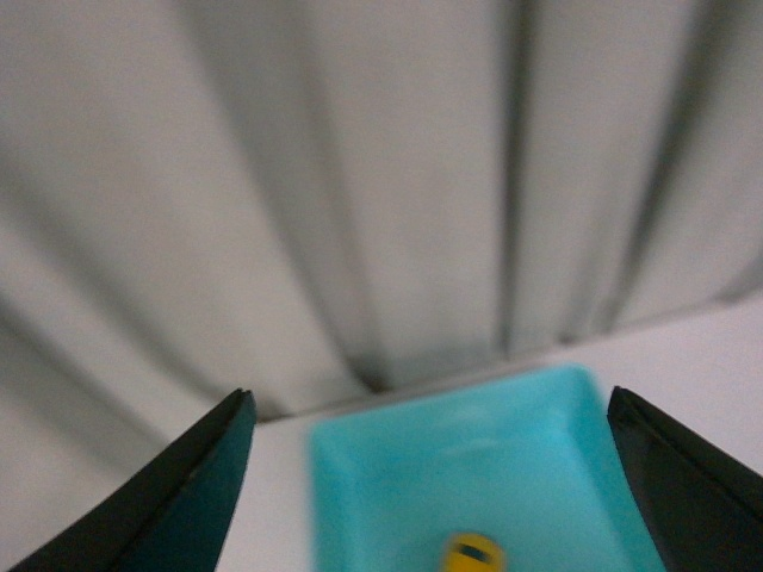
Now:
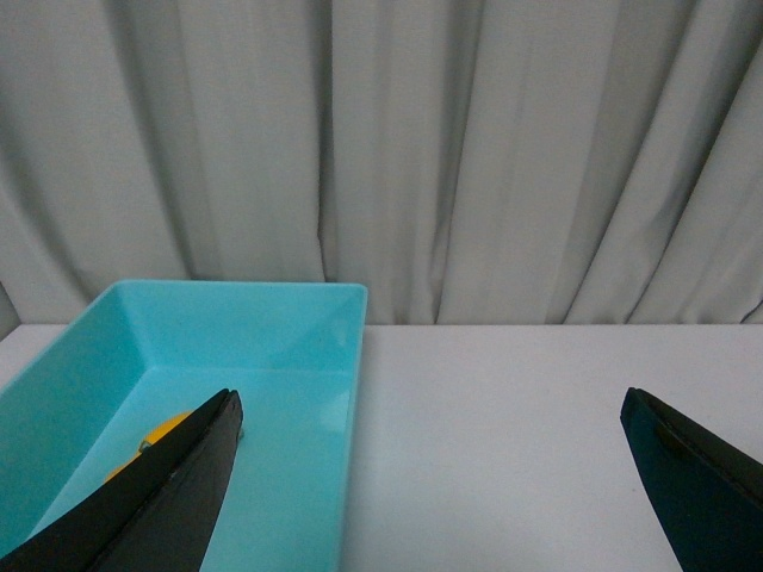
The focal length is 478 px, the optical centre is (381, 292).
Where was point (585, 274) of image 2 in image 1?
out of view
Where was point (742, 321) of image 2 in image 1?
out of view
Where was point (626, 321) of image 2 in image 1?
out of view
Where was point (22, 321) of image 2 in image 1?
hidden
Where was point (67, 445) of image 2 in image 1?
out of view
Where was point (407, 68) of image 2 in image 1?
[645, 147]
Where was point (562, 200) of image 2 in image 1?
out of view
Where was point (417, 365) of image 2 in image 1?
hidden
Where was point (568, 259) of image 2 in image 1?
out of view
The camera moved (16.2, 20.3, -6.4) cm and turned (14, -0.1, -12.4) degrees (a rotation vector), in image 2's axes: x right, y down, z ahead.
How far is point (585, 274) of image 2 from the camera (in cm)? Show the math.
In image 1: out of view, so can't triangulate
Depth ~ 50.8 cm
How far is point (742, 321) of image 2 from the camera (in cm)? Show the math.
In image 1: out of view, so can't triangulate
Depth ~ 55.4 cm
